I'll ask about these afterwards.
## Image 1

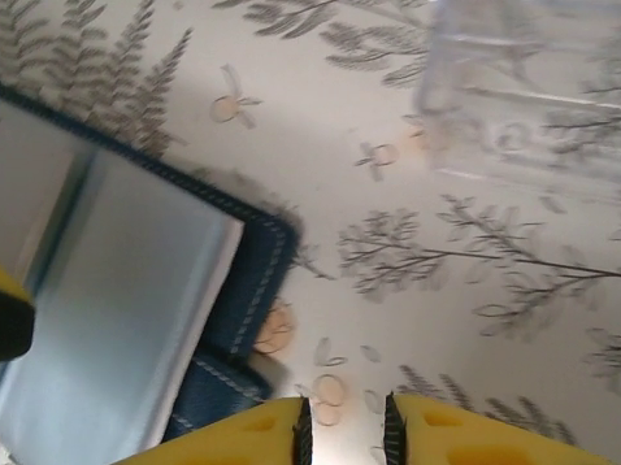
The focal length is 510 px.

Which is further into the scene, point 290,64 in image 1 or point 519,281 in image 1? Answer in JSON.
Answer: {"result": "point 290,64 in image 1"}
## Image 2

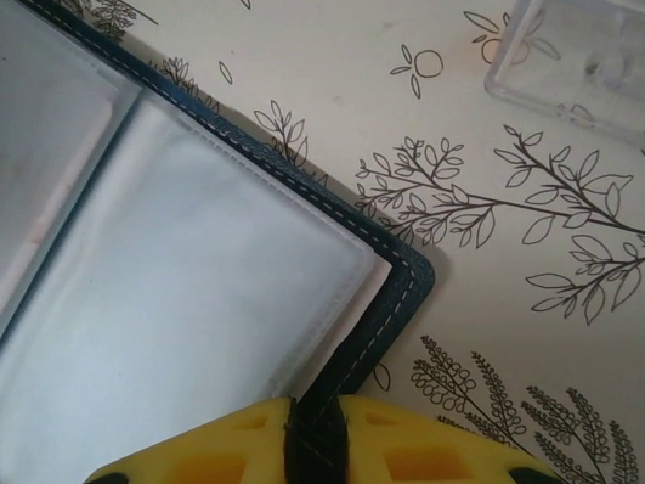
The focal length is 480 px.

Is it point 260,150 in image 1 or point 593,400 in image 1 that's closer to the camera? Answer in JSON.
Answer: {"result": "point 593,400 in image 1"}
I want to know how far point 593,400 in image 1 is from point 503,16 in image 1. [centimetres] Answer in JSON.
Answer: {"result_cm": 9.7}
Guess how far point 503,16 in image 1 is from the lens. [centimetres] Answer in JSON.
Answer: {"result_cm": 12.7}
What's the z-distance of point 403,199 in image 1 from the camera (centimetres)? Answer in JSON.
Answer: {"result_cm": 13.3}
